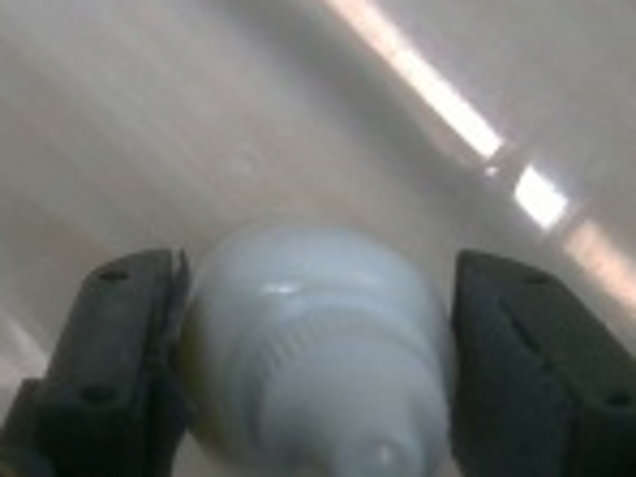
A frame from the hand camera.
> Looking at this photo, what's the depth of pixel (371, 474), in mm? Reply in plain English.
The z-distance from the camera to pixel (371, 474) is 77 millimeters.
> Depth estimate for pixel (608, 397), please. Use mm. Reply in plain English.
From the viewpoint of this photo, pixel (608, 397) is 78 millimeters away.
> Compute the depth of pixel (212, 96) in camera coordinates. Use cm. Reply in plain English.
Pixel (212, 96) appears at a camera distance of 15.0 centimeters.
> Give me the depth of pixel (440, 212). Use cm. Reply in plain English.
Pixel (440, 212) appears at a camera distance of 15.5 centimeters.
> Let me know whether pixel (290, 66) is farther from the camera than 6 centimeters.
yes
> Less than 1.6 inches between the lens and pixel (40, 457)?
no
